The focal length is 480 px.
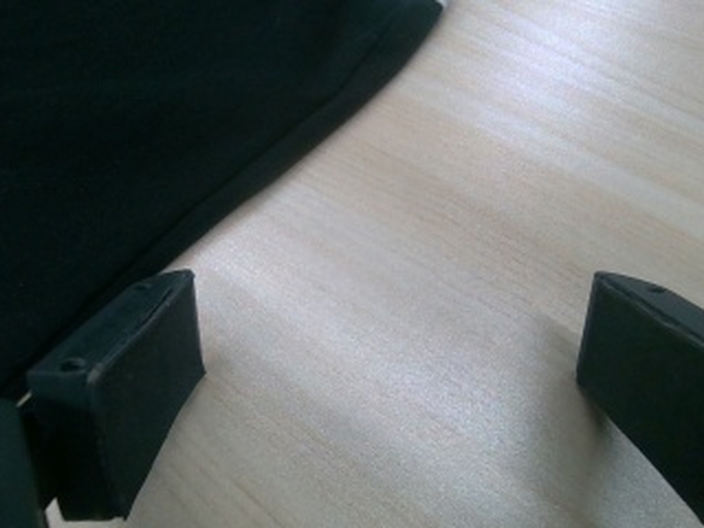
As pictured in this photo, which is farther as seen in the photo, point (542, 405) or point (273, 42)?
point (273, 42)

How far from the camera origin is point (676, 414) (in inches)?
2.73

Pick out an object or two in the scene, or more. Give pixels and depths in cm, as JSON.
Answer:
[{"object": "cloth", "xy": [45, 141], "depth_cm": 13.2}]

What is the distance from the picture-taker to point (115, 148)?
0.433 feet

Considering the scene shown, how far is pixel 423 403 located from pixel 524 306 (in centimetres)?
3.5

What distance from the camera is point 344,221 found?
126mm

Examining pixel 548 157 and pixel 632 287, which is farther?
pixel 548 157

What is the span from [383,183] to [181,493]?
0.290 feet

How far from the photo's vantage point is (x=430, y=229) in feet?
0.410

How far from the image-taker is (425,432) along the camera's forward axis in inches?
4.05

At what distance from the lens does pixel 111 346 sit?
6.3 cm

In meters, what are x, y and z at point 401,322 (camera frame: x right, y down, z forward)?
(0.012, 0.014, 0.114)

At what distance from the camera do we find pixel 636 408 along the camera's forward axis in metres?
0.077

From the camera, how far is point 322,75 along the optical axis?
0.146 meters

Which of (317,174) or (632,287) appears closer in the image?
(632,287)

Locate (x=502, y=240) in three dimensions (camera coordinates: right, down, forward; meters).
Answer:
(0.039, -0.006, 0.124)

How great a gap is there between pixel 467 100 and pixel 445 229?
4.7cm

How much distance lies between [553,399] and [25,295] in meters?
0.125
